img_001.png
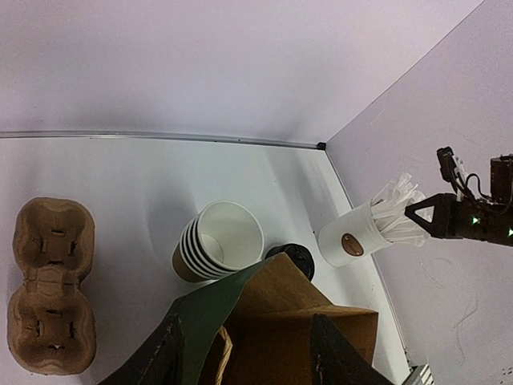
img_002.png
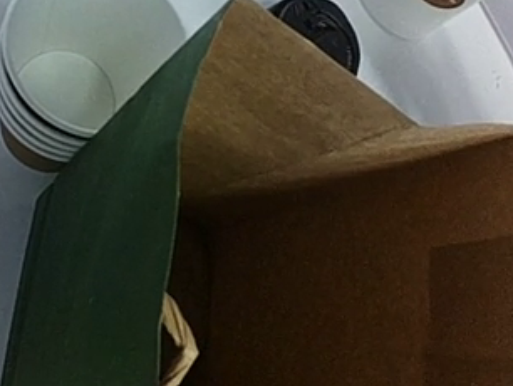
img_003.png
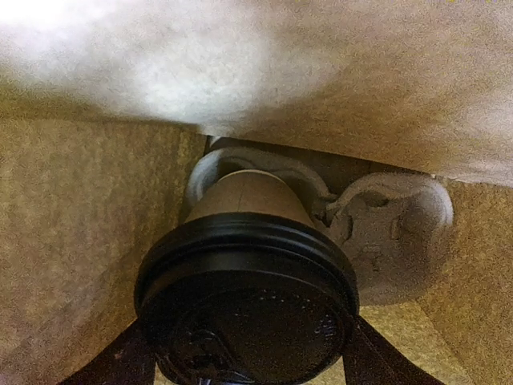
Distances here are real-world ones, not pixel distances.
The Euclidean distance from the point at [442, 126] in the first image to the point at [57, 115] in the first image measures 82.4 centimeters.
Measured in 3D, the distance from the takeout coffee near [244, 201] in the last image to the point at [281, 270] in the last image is 4.6 centimeters.
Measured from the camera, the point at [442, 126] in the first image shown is 53.8 centimeters away.
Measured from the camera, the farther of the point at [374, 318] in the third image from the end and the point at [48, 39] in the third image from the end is the point at [48, 39] in the third image from the end.
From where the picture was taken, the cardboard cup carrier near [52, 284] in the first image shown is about 23.9 centimeters away.
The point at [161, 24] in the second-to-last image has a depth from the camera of 27.5 centimeters.
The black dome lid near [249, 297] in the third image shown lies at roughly 7.8 centimeters from the camera.
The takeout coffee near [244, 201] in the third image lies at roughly 11.8 centimeters from the camera.
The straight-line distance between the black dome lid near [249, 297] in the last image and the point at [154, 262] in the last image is 3.3 centimeters.
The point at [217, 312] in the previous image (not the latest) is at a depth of 34.3 centimeters.
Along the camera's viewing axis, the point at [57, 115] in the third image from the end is 38.7 centimeters out.
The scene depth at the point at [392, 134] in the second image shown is 17.7 centimeters.
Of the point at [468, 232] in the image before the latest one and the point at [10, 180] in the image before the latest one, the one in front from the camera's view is the point at [468, 232] in the image before the latest one.
